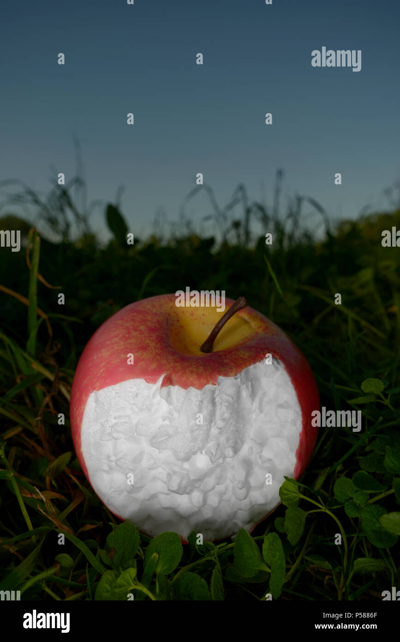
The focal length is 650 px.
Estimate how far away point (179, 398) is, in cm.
19.3
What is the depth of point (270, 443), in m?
0.198
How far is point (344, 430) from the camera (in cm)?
22.9
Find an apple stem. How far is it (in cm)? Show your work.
Pixel: (222, 323)
Opposite edges: (201, 351), (243, 296)
Size in the image = √((243 - 201)² + (351 - 296)²) = 69 px
Real size ≈ 2.3 cm
Depth = focal length · real size / size in the image = 650 · 2.3 / 69 = 21.7 cm
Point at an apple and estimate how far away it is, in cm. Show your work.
Pixel: (192, 415)
Opposite edges: (72, 390), (314, 442)
Size in the image = √((314 - 72)² + (442 - 390)²) = 248 px
Real size ≈ 7.6 cm
Depth = focal length · real size / size in the image = 650 · 7.6 / 248 = 19.9 cm
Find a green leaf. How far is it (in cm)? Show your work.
Pixel: (274, 562)
Opposite edges: (271, 533), (277, 598)
Size in the image = √((277 - 271)² + (598 - 533)²) = 65 px
Real size ≈ 1.8 cm
Depth = focal length · real size / size in the image = 650 · 1.8 / 65 = 18.0 cm
